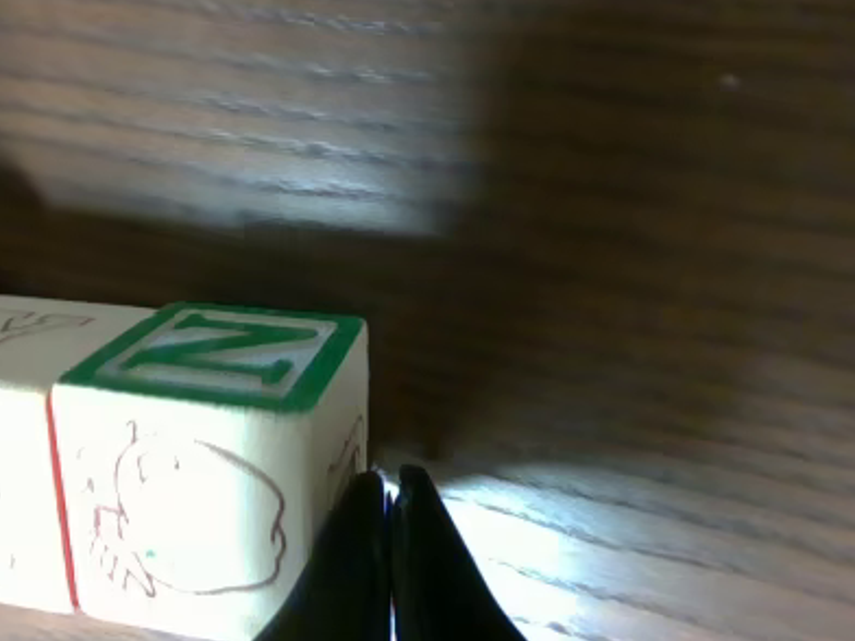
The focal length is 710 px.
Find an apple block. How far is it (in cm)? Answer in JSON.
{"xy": [212, 413], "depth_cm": 7.2}
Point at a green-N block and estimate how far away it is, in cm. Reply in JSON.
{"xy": [249, 358], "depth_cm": 8.3}
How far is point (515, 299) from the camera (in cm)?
9.2
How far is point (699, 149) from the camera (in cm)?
8.1
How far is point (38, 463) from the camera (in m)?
0.077
